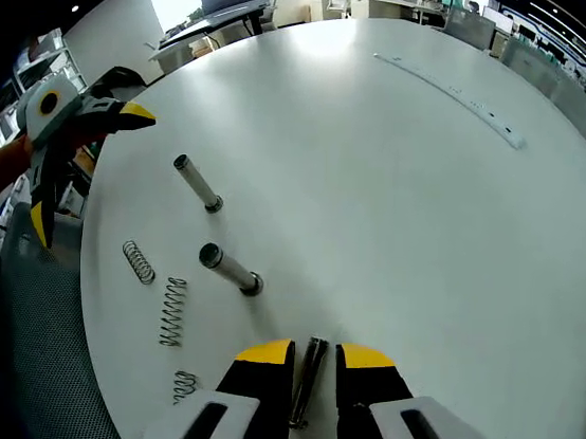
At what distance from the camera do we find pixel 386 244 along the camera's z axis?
145 mm

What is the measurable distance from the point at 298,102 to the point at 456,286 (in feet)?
0.834

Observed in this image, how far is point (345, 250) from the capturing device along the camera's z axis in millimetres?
149

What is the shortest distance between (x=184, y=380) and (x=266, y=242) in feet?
0.404

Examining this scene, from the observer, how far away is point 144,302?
155 mm

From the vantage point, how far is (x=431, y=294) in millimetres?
122

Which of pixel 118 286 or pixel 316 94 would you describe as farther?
pixel 316 94

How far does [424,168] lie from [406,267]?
9.6 centimetres

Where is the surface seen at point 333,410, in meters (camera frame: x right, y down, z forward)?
(0.022, 0.115, 0.097)

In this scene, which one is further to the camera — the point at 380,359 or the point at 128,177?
the point at 128,177

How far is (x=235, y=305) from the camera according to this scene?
14.2cm

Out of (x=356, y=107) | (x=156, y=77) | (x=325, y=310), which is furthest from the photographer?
(x=156, y=77)

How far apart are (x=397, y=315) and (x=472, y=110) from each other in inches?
11.83

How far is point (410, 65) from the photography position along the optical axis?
29.1 cm

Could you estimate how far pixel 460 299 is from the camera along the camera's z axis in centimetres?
11.5

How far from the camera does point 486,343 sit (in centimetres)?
9.4

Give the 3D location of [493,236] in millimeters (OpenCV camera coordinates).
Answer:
(164, 10, 130)

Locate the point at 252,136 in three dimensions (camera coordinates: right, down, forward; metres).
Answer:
(-0.044, -0.089, 0.228)

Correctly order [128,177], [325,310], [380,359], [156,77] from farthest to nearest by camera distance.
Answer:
1. [156,77]
2. [128,177]
3. [325,310]
4. [380,359]

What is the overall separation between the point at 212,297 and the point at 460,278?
17.9cm

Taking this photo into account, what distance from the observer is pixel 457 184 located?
0.523 ft

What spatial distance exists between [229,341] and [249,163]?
15.4 centimetres

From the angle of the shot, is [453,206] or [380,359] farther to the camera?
[453,206]
